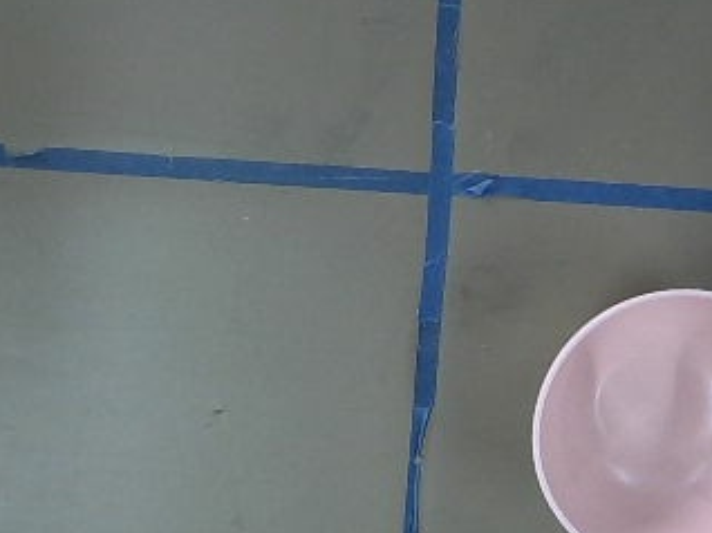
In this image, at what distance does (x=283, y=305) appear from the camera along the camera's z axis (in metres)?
0.47

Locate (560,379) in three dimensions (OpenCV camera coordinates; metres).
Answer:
(0.087, 0.048, 0.435)

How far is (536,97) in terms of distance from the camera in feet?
1.47

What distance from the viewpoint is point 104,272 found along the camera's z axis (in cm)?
47.1

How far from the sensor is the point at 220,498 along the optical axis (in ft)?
1.57

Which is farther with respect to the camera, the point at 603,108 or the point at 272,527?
the point at 272,527

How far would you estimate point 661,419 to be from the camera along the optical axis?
46.0 cm

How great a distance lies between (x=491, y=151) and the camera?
453 millimetres

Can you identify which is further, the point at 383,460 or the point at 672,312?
the point at 383,460

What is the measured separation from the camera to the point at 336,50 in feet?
1.49

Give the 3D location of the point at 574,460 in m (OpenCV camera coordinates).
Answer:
(0.096, 0.085, 0.448)

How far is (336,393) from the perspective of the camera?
1.543 feet

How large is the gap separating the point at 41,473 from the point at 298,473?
11.6cm

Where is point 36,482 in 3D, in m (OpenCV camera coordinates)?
(-0.144, 0.098, 0.484)

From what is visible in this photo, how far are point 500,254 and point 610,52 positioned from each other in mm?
99

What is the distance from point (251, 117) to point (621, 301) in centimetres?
18.2

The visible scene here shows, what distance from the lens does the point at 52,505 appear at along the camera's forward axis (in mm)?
485

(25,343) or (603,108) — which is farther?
(25,343)

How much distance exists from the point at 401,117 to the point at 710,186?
0.458ft

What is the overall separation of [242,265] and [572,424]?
162 millimetres

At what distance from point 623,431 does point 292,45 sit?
0.23m
